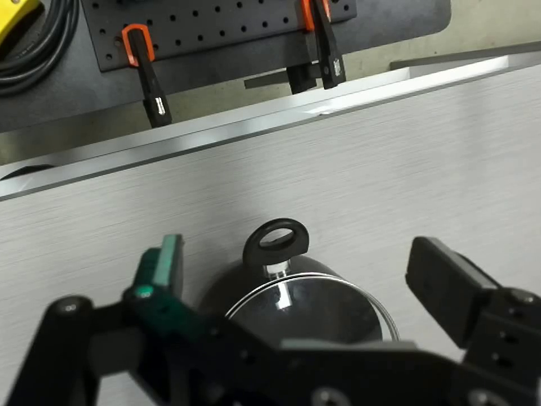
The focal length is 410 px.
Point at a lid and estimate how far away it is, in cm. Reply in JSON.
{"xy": [307, 306], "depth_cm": 52.0}
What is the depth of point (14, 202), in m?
0.51
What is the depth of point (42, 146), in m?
1.67
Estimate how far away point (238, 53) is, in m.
0.59
